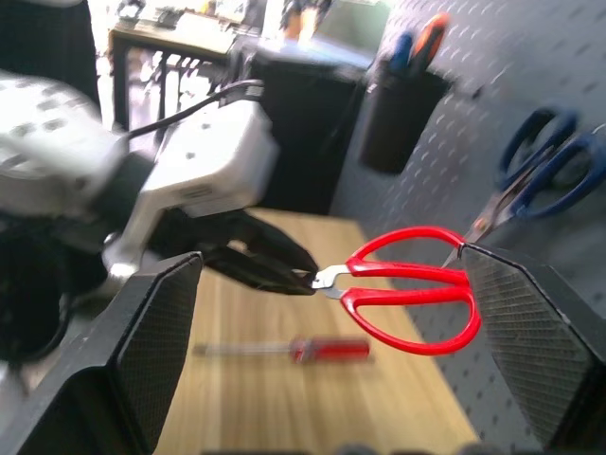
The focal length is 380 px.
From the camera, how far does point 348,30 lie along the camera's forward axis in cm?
90.2

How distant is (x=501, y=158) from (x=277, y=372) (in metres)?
0.269

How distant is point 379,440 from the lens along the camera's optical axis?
0.305m

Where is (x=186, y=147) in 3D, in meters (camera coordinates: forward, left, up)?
(0.173, 0.052, 0.037)

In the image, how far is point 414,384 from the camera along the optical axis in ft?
1.186

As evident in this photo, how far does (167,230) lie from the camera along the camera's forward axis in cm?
19.4

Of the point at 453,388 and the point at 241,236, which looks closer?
the point at 241,236

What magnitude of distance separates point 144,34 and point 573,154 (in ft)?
4.000

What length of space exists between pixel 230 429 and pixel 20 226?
0.207 metres

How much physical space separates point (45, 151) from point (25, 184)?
0.019 m

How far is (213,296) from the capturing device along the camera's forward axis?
1.356 ft

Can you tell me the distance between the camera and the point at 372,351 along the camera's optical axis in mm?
391

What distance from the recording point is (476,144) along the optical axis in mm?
362

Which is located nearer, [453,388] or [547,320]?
[547,320]

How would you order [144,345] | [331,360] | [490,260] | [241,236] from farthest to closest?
[331,360]
[241,236]
[490,260]
[144,345]

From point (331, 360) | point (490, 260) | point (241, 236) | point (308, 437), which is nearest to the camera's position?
point (490, 260)

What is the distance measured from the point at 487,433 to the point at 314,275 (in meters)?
0.206

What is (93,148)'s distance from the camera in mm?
186

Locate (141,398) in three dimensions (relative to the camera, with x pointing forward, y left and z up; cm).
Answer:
(6.7, 2.9, -3.1)

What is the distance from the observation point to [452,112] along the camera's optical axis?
0.407 meters

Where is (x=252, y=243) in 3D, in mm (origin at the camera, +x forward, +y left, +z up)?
(227, 28, -10)

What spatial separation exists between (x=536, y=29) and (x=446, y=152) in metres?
0.137

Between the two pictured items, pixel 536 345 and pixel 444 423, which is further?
pixel 444 423
